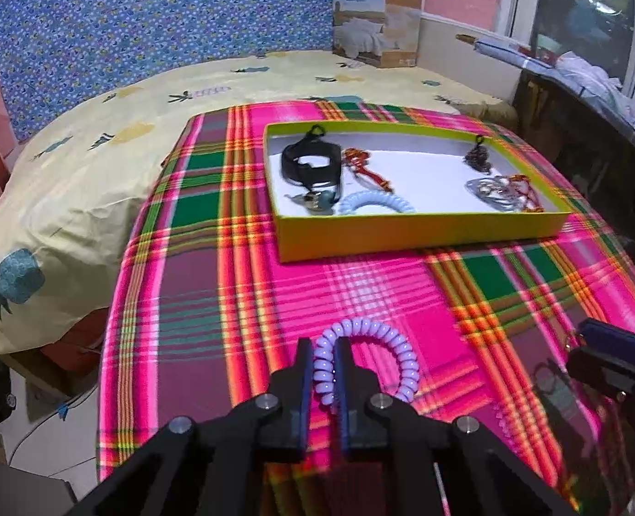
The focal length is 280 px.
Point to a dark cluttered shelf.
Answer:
(601, 109)

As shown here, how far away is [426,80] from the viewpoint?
1096 mm

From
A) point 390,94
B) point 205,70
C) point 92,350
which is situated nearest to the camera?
point 92,350

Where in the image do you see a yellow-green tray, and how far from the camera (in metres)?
(418, 233), 0.167 metres

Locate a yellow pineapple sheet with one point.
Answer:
(74,178)

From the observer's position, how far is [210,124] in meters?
0.32

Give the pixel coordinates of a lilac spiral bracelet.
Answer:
[399,348]

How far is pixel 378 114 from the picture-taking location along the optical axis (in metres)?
0.37

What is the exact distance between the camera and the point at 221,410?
0.11 metres

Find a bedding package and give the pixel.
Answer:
(376, 24)

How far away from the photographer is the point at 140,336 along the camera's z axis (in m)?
0.13

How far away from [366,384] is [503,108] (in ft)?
4.29

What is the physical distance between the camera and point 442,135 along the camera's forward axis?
0.919 ft

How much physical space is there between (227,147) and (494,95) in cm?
137.6

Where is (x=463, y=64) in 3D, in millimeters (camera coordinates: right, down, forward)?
(735, -1003, 1048)

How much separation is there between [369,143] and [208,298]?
0.727 feet

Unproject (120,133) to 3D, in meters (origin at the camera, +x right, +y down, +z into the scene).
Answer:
(-0.468, -0.303, 0.505)

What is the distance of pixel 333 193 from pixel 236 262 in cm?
8.5

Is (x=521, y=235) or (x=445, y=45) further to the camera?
(x=445, y=45)

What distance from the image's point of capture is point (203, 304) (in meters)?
0.14

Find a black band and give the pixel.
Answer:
(310,162)

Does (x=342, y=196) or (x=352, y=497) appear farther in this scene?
(x=342, y=196)

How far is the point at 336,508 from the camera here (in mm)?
80
